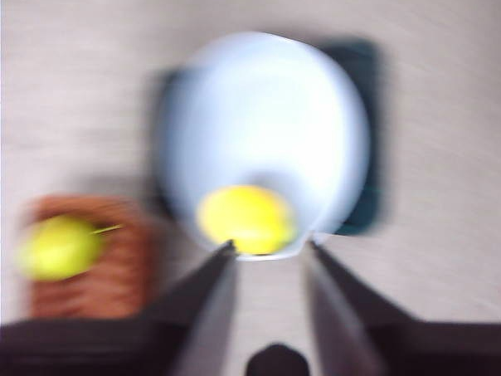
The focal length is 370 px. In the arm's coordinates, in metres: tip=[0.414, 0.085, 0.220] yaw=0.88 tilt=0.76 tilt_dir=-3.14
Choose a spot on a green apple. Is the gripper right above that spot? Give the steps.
Green apple: pixel (58, 246)
Spot straight below the gripper: (403, 256)
Error right in the image ≈ -0.349 m
Error up in the image ≈ 0.003 m
Image right, in the arm's axes = (cos(yaw), sin(yaw)) = (cos(0.88), sin(0.88)) = (0.637, 0.771)
Image up, in the arm's axes = (-sin(yaw), cos(yaw)) = (-0.771, 0.637)
Move = error right × image right + error up × image up = -0.349 × (0.637, 0.771) + 0.003 × (-0.771, 0.637) = (-0.225, -0.267) m
Target = tip + move = (0.414, 0.085) + (-0.225, -0.267) = (0.189, -0.182) m
Length of the move = √((-0.225)² + (-0.267)²) = 0.349 m
Lined up (within 0.02 m)? 0.349 ≥ 0.02, so no
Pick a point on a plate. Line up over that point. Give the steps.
Plate: pixel (274, 102)
Spot straight below the gripper: (403, 256)
Error right in the image ≈ -0.103 m
Error up in the image ≈ 0.138 m
Image right, in the arm's axes = (cos(yaw), sin(yaw)) = (cos(0.88), sin(0.88)) = (0.637, 0.771)
Image up, in the arm's axes = (-sin(yaw), cos(yaw)) = (-0.771, 0.637)
Move = error right × image right + error up × image up = -0.103 × (0.637, 0.771) + 0.138 × (-0.771, 0.637) = (-0.172, 0.008) m
Target = tip + move = (0.414, 0.085) + (-0.172, 0.008) = (0.242, 0.093) m
Length of the move = √((-0.172)² + 0.008²) = 0.172 m
Lined up before the move (within 0.02 m)? 0.172 ≥ 0.02, so no
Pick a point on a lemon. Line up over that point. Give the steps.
Lemon: pixel (245, 218)
Spot straight below the gripper: (403, 256)
Error right in the image ≈ -0.108 m
Error up in the image ≈ 0.027 m
Image right, in the arm's axes = (cos(yaw), sin(yaw)) = (cos(0.88), sin(0.88)) = (0.637, 0.771)
Image up, in the arm's axes = (-sin(yaw), cos(yaw)) = (-0.771, 0.637)
Move = error right × image right + error up × image up = -0.108 × (0.637, 0.771) + 0.027 × (-0.771, 0.637) = (-0.090, -0.066) m
Target = tip + move = (0.414, 0.085) + (-0.090, -0.066) = (0.324, 0.019) m
Length of the move = √((-0.090)² + (-0.066)²) = 0.112 m
Lined up before the move (within 0.02 m)? 0.112 ≥ 0.02, so no
